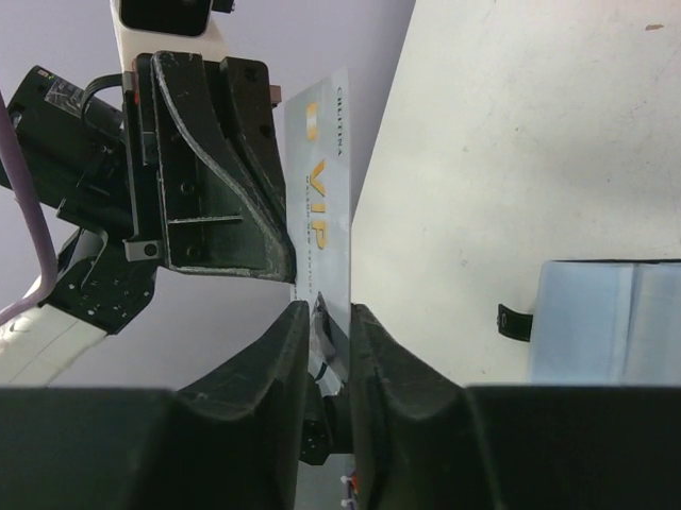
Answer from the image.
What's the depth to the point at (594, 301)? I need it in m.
0.310m
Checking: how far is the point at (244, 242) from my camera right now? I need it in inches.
7.3in
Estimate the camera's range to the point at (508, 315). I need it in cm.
37.2cm
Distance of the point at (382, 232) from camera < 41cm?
no
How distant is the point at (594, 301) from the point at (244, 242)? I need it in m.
0.246m
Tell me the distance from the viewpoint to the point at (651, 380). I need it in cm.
26.1cm
